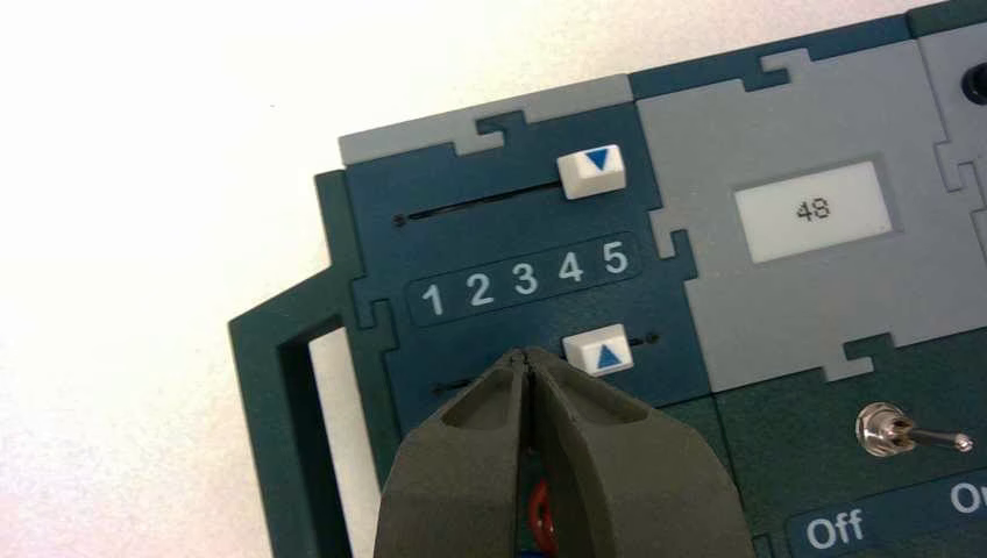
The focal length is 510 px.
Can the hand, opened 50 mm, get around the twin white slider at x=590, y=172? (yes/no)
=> Yes.
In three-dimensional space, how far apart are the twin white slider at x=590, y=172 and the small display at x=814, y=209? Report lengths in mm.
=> 79
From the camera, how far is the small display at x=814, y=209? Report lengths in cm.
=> 16.6
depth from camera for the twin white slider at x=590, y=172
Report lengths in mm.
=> 151
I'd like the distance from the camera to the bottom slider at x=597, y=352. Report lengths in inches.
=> 5.8
